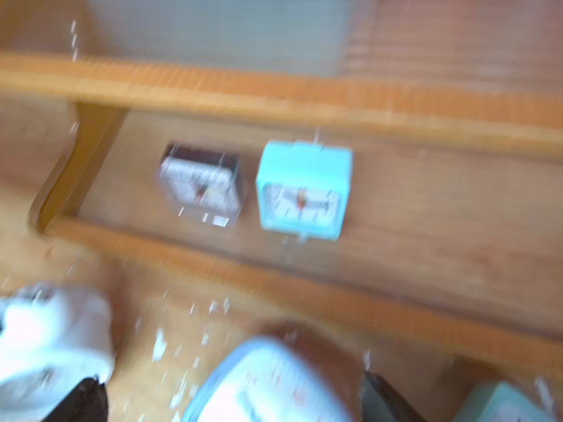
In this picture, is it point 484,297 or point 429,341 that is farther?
point 484,297

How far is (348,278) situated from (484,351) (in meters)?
0.089

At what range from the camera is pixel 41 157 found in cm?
34.2

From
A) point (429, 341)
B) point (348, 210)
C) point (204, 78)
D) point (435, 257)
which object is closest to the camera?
point (204, 78)

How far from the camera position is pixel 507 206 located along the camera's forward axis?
29.2 centimetres

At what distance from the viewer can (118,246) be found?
0.263 meters

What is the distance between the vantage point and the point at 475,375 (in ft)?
0.788

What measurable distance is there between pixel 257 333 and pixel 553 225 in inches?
9.24

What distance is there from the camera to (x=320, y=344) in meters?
0.250

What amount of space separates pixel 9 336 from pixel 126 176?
0.608ft

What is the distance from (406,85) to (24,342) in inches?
8.81

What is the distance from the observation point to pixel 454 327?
232mm

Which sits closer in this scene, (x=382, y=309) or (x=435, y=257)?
(x=382, y=309)

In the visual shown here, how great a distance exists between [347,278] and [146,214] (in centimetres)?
18.7

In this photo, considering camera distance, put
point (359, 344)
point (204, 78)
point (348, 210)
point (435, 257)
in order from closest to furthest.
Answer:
point (204, 78), point (359, 344), point (435, 257), point (348, 210)

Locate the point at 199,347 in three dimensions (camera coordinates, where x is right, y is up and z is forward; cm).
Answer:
(-6.4, -9.8, 25.0)

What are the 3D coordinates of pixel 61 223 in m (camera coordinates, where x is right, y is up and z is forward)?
(-0.202, -0.010, 0.277)

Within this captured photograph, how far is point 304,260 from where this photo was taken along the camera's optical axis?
277 millimetres

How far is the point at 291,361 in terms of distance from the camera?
0.220 metres

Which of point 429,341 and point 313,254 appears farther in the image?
point 313,254

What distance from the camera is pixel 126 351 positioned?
0.249 meters

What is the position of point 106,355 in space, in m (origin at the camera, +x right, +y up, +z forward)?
(-0.117, -0.089, 0.206)

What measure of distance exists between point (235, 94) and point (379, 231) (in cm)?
18.4
